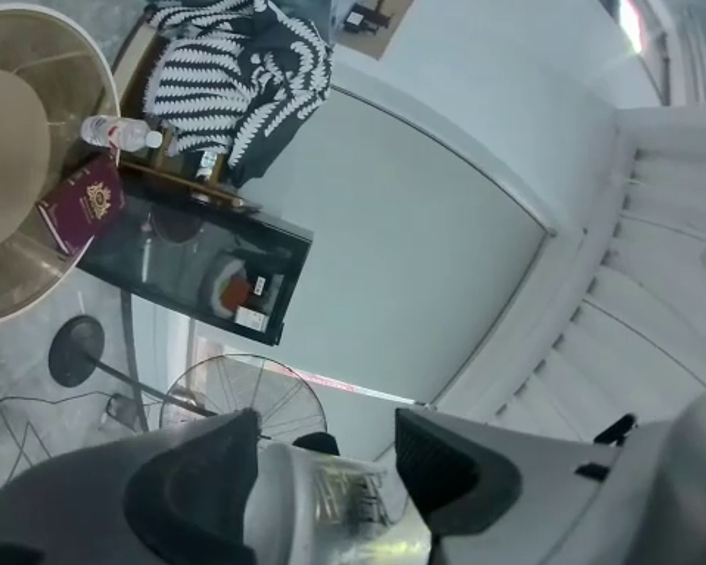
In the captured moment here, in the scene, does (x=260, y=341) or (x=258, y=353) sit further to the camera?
(x=258, y=353)

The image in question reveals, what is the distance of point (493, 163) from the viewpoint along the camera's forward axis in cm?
109.9

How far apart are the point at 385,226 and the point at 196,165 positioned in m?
1.002

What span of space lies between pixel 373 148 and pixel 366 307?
0.937 m

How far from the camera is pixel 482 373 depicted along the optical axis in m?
1.585

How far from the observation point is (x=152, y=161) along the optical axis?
55.0cm

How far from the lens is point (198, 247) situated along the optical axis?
591 mm

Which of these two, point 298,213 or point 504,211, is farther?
point 504,211

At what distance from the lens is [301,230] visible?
2.588ft

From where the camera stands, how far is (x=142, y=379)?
1.159m

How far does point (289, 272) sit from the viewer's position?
0.663 m

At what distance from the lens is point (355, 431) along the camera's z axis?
1.817 metres

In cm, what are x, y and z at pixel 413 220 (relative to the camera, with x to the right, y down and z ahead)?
(35.6, -36.4, 127.8)

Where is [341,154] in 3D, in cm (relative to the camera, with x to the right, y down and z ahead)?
(-5.2, -69.2, 111.4)

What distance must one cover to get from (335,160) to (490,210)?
1020 mm

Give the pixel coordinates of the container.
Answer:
(326, 527)

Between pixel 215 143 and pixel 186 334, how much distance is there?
4.542 feet

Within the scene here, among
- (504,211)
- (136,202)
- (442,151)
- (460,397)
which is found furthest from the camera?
(460,397)
